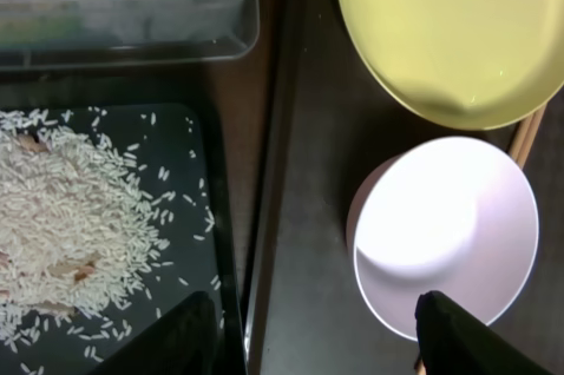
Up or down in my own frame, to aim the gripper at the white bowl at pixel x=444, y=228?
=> down
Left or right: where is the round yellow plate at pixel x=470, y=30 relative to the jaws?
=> right
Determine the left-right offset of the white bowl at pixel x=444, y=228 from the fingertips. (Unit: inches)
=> right: 3.6 inches
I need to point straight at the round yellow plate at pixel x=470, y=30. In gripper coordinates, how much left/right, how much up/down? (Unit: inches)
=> right: 4.2 inches, up: 1.9 inches
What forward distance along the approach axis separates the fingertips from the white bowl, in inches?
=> 6.2 inches
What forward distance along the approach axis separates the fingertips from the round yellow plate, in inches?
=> 8.1 inches
